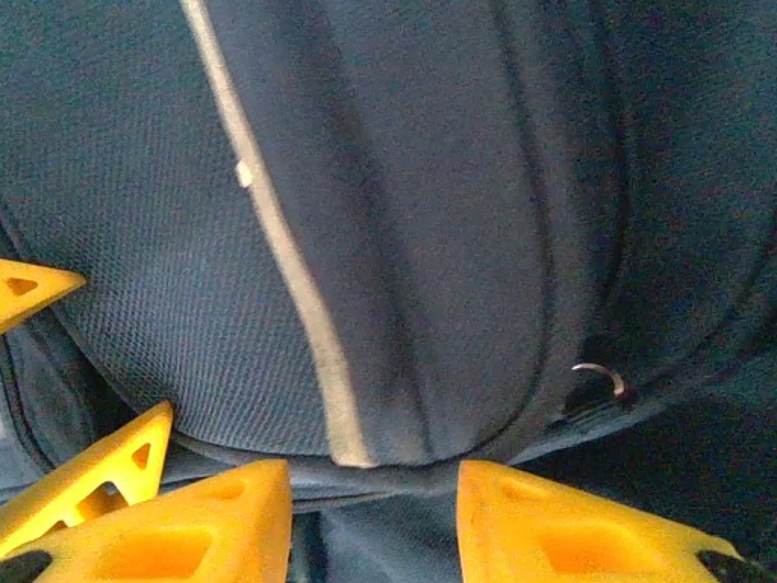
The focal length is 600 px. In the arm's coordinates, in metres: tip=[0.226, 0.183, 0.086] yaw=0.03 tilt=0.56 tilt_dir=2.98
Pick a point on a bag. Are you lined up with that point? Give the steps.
Bag: pixel (533, 137)
Where the gripper would land: (429, 427)
Error right in the picture ≈ 0.012 m
Error up in the picture ≈ 0.053 m
Picture right, in the arm's axes = (cos(yaw), sin(yaw)) = (cos(0.03), sin(0.03)) = (1.000, 0.030)
Picture up, in the arm's axes = (-sin(yaw), cos(yaw)) = (-0.030, 1.000)
Move = error right × picture right + error up × picture up = 0.012 × (1.000, 0.030) + 0.053 × (-0.030, 1.000) = (0.010, 0.053) m
Goal = tip + move = (0.226, 0.183) + (0.010, 0.053) = (0.236, 0.236) m
Distance to move = √(0.010² + 0.053²) = 0.054 m
Lined up (within 0.02 m)? 0.054 ≥ 0.02, so no
